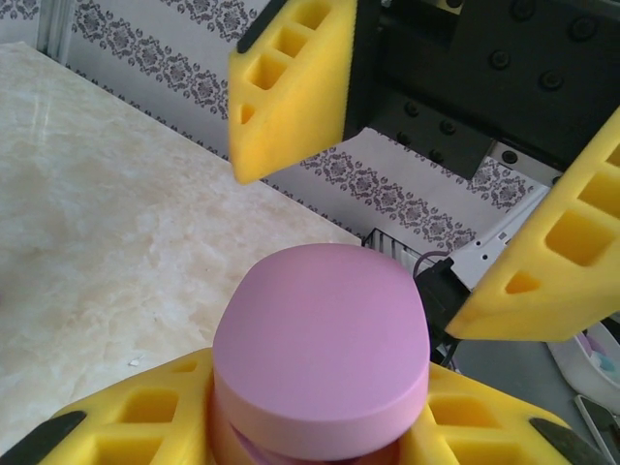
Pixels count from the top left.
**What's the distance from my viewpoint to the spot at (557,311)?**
~3.2 inches.

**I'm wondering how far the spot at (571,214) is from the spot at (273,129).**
~3.1 inches.

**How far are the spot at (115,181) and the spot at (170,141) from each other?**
~7.0 inches.

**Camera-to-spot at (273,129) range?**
~4.5 inches.

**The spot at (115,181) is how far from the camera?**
~20.2 inches.

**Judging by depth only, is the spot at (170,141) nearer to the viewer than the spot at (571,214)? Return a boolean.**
False

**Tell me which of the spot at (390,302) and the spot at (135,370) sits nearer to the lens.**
The spot at (390,302).

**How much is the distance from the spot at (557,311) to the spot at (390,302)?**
~1.5 inches.

